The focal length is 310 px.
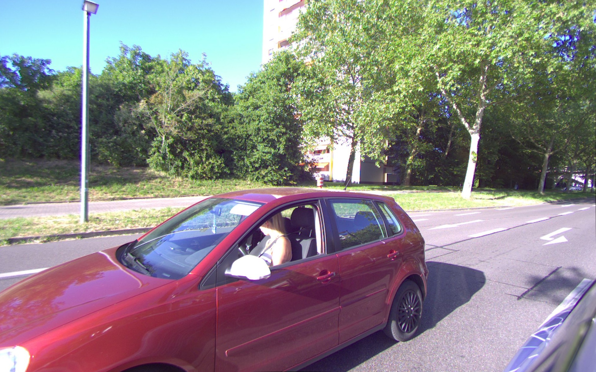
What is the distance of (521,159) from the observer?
4868 centimetres

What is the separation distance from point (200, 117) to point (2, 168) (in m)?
10.7

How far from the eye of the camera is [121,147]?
1908 centimetres

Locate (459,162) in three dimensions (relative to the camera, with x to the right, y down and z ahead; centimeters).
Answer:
(2411, -279, 4490)

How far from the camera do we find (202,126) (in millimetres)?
21254

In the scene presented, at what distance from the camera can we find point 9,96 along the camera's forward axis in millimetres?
16560

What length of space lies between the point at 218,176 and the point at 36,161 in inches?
389

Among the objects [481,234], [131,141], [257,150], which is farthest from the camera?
[257,150]

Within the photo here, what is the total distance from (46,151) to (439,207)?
2236 cm

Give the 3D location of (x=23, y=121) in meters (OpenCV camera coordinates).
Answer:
(-14.91, -3.25, 16.96)

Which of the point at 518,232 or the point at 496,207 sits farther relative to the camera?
the point at 496,207

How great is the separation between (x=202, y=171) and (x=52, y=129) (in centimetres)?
862

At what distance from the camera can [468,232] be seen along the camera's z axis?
31.5 ft

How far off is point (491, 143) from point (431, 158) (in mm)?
9248

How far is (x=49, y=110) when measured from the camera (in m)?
18.0

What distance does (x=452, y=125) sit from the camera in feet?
138

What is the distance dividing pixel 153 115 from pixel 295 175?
1060cm

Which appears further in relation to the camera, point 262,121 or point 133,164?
point 262,121

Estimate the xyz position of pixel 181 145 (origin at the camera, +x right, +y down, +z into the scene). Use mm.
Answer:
(-7193, -2285, 19750)

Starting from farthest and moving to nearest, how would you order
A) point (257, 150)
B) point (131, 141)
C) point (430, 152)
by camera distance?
point (430, 152), point (257, 150), point (131, 141)

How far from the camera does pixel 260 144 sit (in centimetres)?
2264

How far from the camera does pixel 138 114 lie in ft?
65.3
